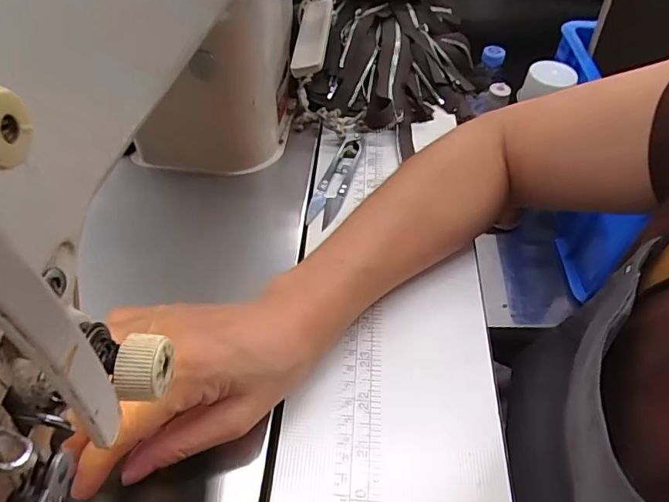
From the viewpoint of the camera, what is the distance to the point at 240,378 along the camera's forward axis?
8.94 inches

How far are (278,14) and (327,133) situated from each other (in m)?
0.102

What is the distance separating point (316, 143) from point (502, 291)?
35.1 centimetres

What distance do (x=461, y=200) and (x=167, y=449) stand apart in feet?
0.715

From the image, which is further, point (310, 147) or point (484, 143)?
point (310, 147)

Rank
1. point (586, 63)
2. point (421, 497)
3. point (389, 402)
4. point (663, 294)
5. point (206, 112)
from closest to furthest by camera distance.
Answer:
1. point (663, 294)
2. point (421, 497)
3. point (389, 402)
4. point (206, 112)
5. point (586, 63)

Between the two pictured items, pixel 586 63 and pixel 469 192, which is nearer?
pixel 469 192

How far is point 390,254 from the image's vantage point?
0.298 meters

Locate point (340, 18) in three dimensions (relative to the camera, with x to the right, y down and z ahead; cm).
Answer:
(0.6, -22.5, 48.3)

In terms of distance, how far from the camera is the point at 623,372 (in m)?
0.210

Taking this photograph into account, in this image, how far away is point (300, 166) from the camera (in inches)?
16.16

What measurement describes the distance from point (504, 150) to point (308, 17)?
0.709ft

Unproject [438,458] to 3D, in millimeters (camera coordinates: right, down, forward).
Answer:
(55, 109, 261)

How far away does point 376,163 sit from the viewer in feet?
1.360

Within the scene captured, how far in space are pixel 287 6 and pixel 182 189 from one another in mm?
178

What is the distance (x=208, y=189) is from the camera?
15.15 inches

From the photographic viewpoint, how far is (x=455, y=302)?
12.76 inches

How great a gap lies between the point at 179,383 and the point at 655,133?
267 millimetres

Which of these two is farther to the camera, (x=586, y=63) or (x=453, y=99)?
(x=586, y=63)

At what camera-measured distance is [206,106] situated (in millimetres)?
383

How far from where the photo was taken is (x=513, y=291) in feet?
2.130

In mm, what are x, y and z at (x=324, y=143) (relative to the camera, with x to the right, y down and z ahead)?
(-8, -92, 426)

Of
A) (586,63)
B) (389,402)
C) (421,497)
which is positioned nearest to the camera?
(421,497)
